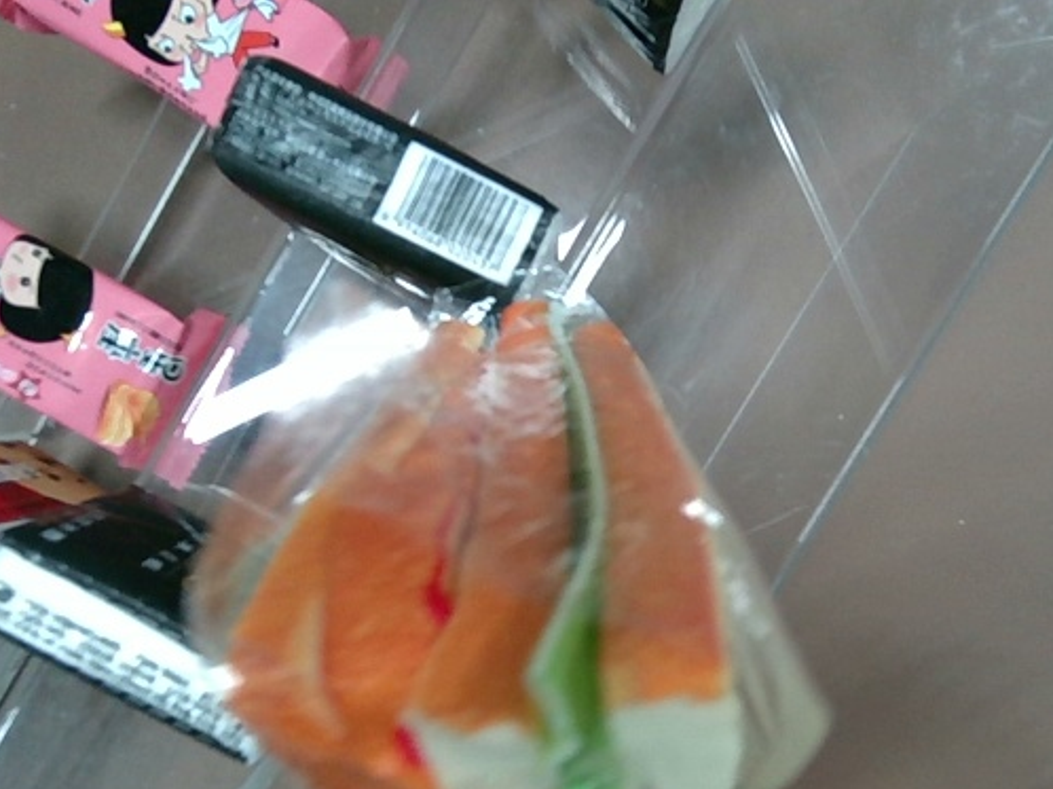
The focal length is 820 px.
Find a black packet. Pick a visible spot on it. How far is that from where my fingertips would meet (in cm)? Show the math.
Where the fingertips would meet: pixel (554, 787), depth: about 15.5 cm
Black packet: pixel (415, 208), depth: about 17.8 cm
Ahead = object depth - fingertip depth = 17.8 - 15.5 = 2.3 cm
Right of the fingertips: about -3.2 cm
Down from the fingertips: about -11.9 cm
Total distance = sqrt(ahead^2 + right^2 + down^2) = sqrt(2.3^2 + (-3.2)^2 + (-11.9)^2) = 12.5 cm
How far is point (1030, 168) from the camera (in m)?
0.32
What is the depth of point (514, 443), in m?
0.11
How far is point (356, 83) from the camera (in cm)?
25.9
